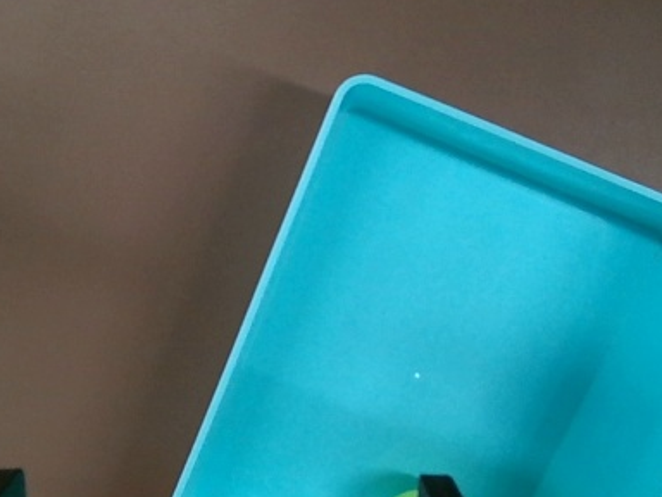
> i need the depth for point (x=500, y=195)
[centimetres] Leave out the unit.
43.0
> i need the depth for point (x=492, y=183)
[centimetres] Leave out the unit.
42.8
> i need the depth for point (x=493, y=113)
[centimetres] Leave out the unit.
42.1
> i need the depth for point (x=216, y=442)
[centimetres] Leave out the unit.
45.3
